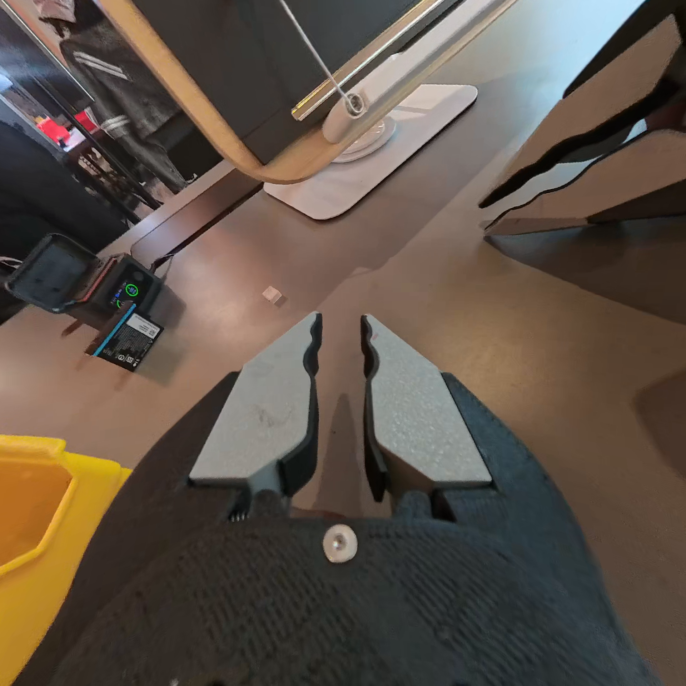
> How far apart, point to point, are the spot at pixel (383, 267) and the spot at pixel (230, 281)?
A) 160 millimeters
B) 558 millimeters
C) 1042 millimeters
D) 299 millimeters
A
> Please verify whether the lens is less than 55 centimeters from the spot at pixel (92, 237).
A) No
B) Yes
A
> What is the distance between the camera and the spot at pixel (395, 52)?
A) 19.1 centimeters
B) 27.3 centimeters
A
